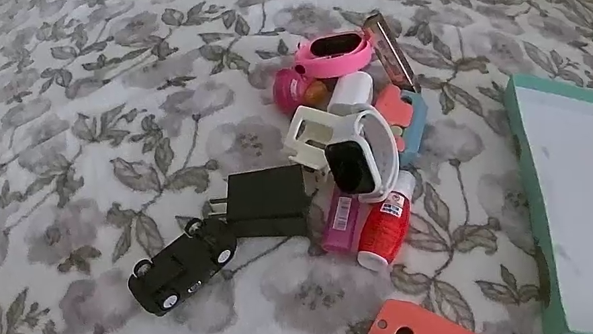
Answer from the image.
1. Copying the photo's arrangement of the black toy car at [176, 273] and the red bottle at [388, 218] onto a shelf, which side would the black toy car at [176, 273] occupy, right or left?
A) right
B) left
B)
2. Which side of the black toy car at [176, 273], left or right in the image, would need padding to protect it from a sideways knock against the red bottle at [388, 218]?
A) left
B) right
B)
